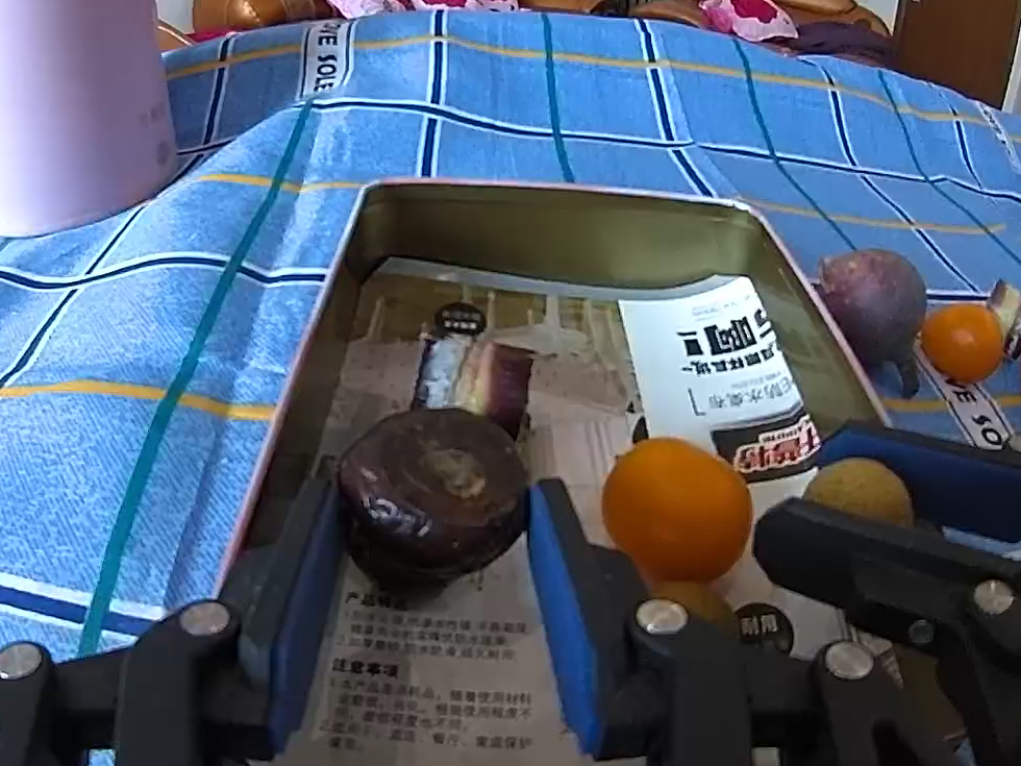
Q: How wide is the dark brown fruit at <437, 482> from the gripper's point of view (inches)? Reply in plain English.
A: I'd estimate 1.4 inches.
Q: How far from the camera would you say the dark brown fruit at <437, 482> is (inches)? Reply in plain English.
A: About 4.6 inches.
